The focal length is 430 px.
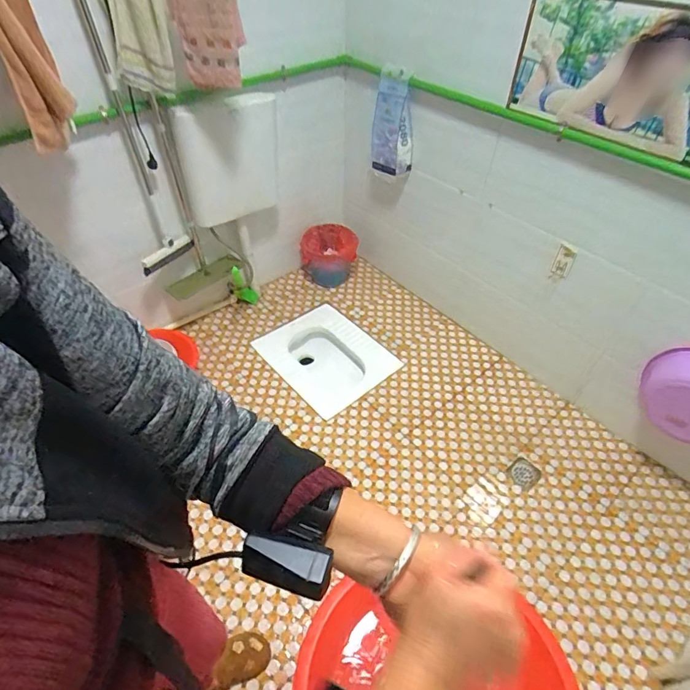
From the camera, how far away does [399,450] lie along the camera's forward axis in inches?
58.88

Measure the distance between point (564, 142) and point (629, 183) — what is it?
204 mm

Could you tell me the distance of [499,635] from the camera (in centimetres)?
30.6

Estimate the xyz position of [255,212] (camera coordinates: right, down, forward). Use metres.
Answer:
(-0.364, -0.535, 1.752)

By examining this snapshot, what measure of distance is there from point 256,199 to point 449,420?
112.3 cm

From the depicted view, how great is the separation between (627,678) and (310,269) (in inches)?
72.08

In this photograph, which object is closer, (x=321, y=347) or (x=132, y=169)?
(x=132, y=169)

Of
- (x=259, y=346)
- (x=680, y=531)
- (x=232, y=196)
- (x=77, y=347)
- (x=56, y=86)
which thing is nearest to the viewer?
(x=77, y=347)

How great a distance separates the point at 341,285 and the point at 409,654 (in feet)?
6.168

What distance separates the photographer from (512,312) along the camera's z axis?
1.727 m

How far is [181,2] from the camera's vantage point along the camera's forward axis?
1.101m

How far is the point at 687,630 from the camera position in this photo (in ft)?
3.724

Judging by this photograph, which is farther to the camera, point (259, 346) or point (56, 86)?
point (259, 346)

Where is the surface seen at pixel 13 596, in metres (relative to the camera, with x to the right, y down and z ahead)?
(-0.141, 0.107, 0.184)

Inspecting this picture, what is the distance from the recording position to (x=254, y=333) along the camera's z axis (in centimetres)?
189.0

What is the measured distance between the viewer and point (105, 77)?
1.222 metres

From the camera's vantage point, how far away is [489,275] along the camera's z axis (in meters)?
1.719

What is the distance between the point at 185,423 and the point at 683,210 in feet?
4.174

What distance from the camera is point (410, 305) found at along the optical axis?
2.010 meters

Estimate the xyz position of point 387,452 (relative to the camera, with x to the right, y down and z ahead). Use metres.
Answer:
(0.145, 0.370, 1.494)

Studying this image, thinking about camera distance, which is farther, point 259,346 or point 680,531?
point 259,346

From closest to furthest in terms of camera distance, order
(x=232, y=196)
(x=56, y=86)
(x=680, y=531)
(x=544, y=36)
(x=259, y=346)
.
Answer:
(x=56, y=86) < (x=544, y=36) < (x=680, y=531) < (x=232, y=196) < (x=259, y=346)

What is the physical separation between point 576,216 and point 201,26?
3.883 feet
